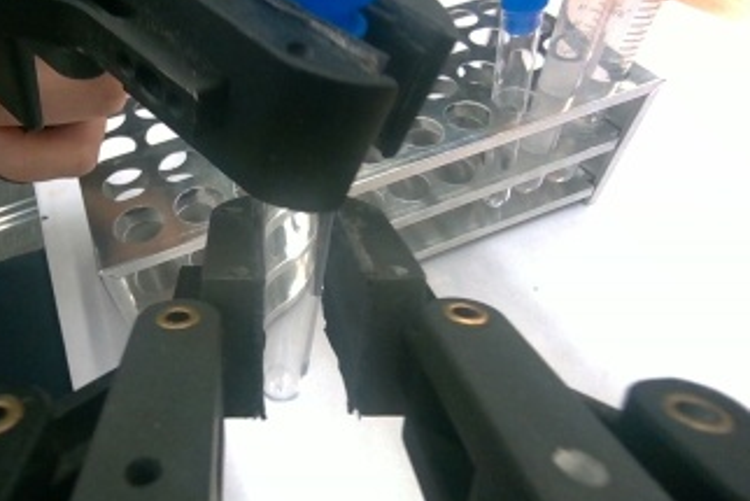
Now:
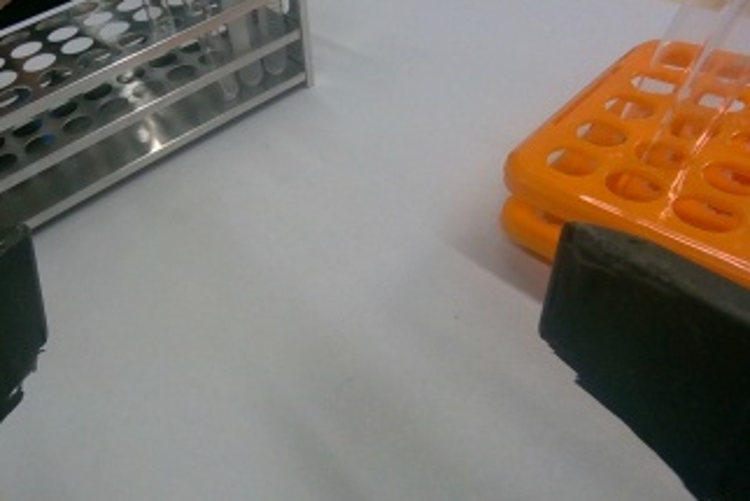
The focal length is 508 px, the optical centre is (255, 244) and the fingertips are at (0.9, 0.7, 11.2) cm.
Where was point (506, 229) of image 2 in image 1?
out of view
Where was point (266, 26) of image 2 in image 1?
[576, 132]
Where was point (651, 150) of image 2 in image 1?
out of view
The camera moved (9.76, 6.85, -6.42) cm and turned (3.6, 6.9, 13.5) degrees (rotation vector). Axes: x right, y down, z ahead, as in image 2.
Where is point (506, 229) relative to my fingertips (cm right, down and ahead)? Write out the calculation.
Match in image 1: out of view, so can't triangulate
Depth ≈ 22.1 cm
Right of the camera = (x - centre x) · depth / focal length = (506 - 255) · 22.1 / 508 = 10.9 cm
Down from the camera = (y - centre y) · depth / focal length = (229 - 244) · 22.1 / 508 = -0.7 cm
Offset = (right, down, depth) - fingertips = (10.9, -0.7, 22.1) - (0.9, 0.7, 11.2) = (10.0, -1.4, 10.9) cm
Between the fingers? no
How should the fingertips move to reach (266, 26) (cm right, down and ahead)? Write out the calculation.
Match in image 1: (576, 132)
Lens distortion: small
Corrected for the turn = (576, 132) rotated by (-3.6, -6.9, -13.5) degrees = (465, 111)
Disparity in x = 465 - 266 = 199 px
Pixels from centre = 465 - 255 = 210 px
Depth = (focal length · move right - pixels from centre · move ahead) / disparity = (508 · 9.76 - 210 · (-6.42)) / 199 = (4958.08 - (-1348.2)) / 199 = 6306.28 / 199 = 31.7 cm
Right of the camera = (x - centre x) · depth / focal length = (266 - 255) · 31.7 / 508 = 0.7 cm
Down from the camera = (y - centre y) · depth / focal length = (26 - 244) · 31.7 / 508 = -13.6 cm
Offset = (right, down, depth) - fingertips = (0.7, -13.6, 31.7) - (0.9, 0.7, 11.2) = (-0.2, -14.3, 20.5) cm
Between the fingers? no
